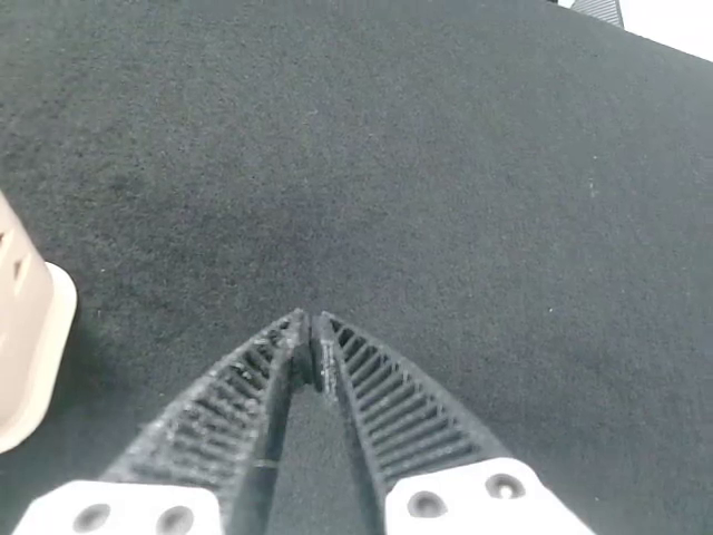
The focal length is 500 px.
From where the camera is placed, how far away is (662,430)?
23.2 cm

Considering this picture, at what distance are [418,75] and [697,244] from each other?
0.617 ft

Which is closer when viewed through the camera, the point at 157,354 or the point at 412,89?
the point at 157,354

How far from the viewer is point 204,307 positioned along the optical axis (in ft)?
0.68

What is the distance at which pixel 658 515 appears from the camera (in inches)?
8.36

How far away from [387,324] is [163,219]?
0.11 meters

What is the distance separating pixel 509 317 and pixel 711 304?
0.12 m

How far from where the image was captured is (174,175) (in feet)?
0.76

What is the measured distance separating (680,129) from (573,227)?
133mm

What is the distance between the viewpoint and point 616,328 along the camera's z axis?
25.1cm

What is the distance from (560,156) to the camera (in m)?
0.29

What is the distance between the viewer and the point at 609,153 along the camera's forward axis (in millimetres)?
307

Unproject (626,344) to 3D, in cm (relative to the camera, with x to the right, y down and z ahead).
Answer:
(13.5, 4.2, 24.8)

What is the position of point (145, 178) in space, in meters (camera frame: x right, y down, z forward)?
(-0.092, -0.036, 0.227)

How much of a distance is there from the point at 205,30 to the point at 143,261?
0.14 meters

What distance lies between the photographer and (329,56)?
0.29 metres

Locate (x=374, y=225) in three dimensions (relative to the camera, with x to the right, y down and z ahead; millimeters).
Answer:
(12, -17, 244)

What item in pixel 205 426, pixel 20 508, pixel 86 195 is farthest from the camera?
pixel 86 195

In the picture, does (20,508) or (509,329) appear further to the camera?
(509,329)

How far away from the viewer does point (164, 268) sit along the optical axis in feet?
0.69

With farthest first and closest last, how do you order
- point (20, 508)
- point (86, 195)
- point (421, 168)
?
1. point (421, 168)
2. point (86, 195)
3. point (20, 508)

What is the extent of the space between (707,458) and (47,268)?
28.8cm

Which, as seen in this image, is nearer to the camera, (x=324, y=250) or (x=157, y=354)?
(x=157, y=354)
